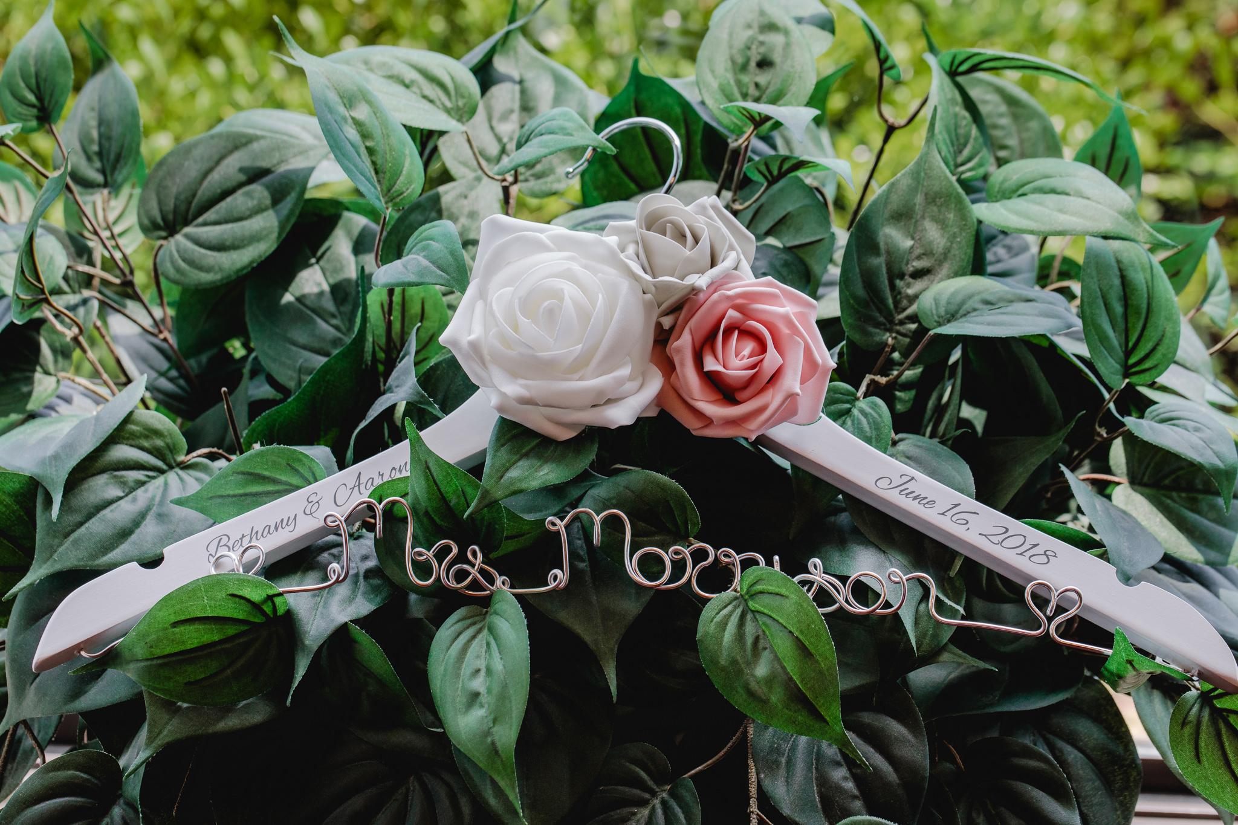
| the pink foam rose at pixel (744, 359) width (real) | 2.2 in. |
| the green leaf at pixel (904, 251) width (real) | 2.0 in. |
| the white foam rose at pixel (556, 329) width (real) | 3.1 in. |
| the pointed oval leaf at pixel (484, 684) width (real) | 1.2 in. |
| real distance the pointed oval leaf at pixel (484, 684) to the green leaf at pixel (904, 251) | 9.6 in. |
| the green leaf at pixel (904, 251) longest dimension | 4.0 in. |
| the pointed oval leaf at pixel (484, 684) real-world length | 2.6 in. |
